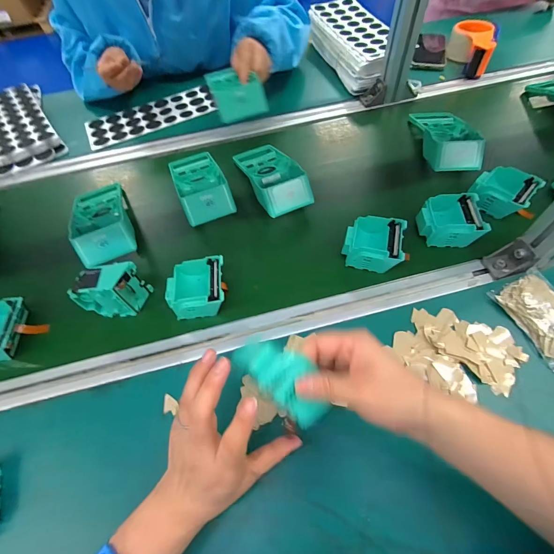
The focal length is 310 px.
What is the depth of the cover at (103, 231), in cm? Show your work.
Edge pixels: (87, 193), (112, 260)
True size ~ 11.7 cm
Apparent size = sqrt((112 - 87)**2 + (260 - 193)**2) = 72 px
Depth = focal length * true size / apparent size = 310 * 11.7 / 72 = 50.4 cm
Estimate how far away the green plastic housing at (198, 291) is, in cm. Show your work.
Edge pixels: (194, 259), (194, 319)
True size ~ 8.2 cm
Apparent size = 319 - 259 = 60 px
Depth = focal length * true size / apparent size = 310 * 8.2 / 60 = 42.4 cm
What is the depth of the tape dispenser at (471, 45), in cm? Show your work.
Edge pixels: (471, 19), (471, 79)
True size ~ 13.4 cm
Apparent size = 79 - 19 = 60 px
Depth = focal length * true size / apparent size = 310 * 13.4 / 60 = 69.2 cm
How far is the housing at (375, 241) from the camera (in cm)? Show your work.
Edge pixels: (342, 254), (408, 254)
True size ~ 9.6 cm
Apparent size = 408 - 342 = 66 px
Depth = focal length * true size / apparent size = 310 * 9.6 / 66 = 45.1 cm
